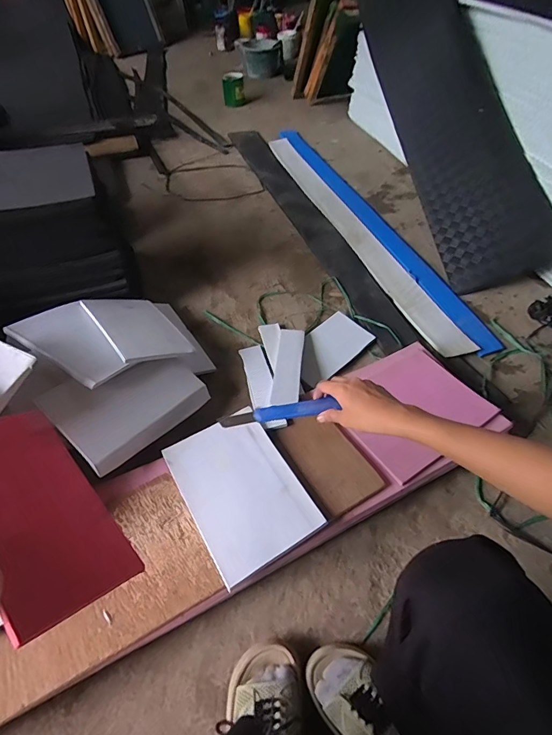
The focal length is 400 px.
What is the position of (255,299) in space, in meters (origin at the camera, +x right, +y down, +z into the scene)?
(-0.057, -0.188, 1.100)

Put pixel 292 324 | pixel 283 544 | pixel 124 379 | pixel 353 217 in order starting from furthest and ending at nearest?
pixel 353 217 → pixel 292 324 → pixel 124 379 → pixel 283 544

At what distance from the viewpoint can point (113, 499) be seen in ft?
2.25

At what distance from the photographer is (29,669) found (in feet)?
1.74

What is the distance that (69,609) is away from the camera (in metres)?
0.39

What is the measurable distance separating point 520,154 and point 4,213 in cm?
134.6

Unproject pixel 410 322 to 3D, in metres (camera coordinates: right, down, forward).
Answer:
(0.352, -0.117, 1.042)

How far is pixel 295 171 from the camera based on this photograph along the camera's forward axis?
1.56 meters

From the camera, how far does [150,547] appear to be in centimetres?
63.6

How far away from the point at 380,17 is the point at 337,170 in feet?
1.63

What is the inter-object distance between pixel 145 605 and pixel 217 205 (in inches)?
52.29

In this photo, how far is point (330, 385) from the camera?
0.51 m

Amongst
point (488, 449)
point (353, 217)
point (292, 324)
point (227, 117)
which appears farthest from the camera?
point (227, 117)

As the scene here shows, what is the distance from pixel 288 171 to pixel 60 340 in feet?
3.81

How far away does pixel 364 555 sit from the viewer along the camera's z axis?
0.70 metres

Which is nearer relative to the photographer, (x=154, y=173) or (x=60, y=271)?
(x=60, y=271)

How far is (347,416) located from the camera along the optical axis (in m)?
0.48

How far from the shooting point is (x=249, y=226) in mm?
1387

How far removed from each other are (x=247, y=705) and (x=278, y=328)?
2.392 feet

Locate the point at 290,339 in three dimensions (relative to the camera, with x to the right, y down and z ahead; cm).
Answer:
(3.6, -6.9, 97.1)

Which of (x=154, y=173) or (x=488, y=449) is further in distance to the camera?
(x=154, y=173)

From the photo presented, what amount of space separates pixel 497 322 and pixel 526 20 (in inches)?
29.27

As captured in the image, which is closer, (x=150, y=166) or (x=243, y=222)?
(x=243, y=222)
